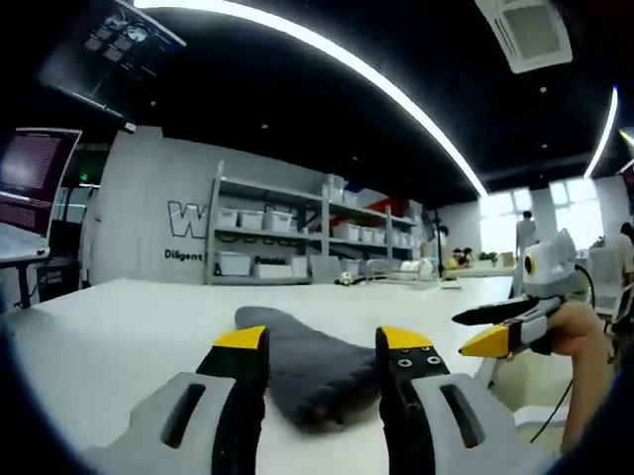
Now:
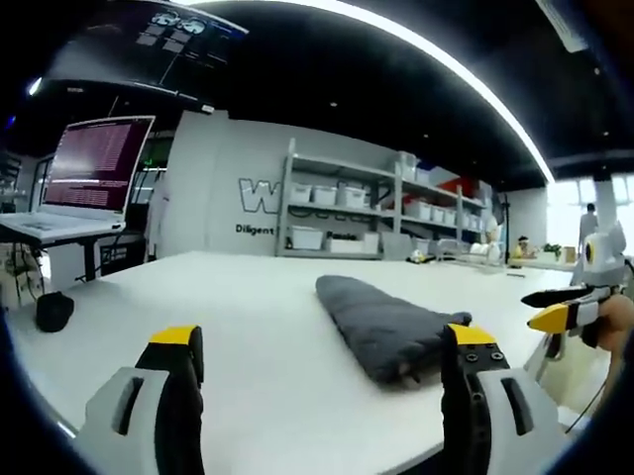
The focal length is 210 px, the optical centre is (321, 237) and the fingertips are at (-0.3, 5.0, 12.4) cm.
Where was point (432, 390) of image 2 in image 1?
[360, 427]
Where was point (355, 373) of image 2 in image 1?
[272, 417]
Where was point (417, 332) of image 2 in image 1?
[331, 373]
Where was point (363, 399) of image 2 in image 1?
[283, 443]
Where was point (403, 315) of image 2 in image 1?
[318, 351]
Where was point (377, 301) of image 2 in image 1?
[293, 335]
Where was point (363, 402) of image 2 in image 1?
[283, 446]
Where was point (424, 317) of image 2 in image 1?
[342, 352]
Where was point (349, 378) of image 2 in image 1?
[266, 423]
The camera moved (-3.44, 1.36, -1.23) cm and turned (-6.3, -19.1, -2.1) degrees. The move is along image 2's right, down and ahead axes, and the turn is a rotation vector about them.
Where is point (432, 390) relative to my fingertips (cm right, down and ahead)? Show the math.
In image 1: (360, 427)
Lens distortion: too large to triangulate
Depth by eye ≈ 13.7 cm
Right of the camera ≈ 10.5 cm
Down from the camera ≈ 14.5 cm
From the fingertips = (right, down, depth) - fingertips = (10.5, 14.5, 13.7) - (-0.3, 5.0, 12.4) = (10.8, 9.5, 1.3) cm
Between the fingers? no
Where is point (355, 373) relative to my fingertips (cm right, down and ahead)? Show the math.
In image 1: (272, 417)
Lens distortion: too large to triangulate
Depth by eye ≈ 18.1 cm
Right of the camera ≈ 3.5 cm
Down from the camera ≈ 14.1 cm
From the fingertips = (right, down, depth) - fingertips = (3.5, 14.1, 18.1) - (-0.3, 5.0, 12.4) = (3.8, 9.1, 5.7) cm
Between the fingers? no
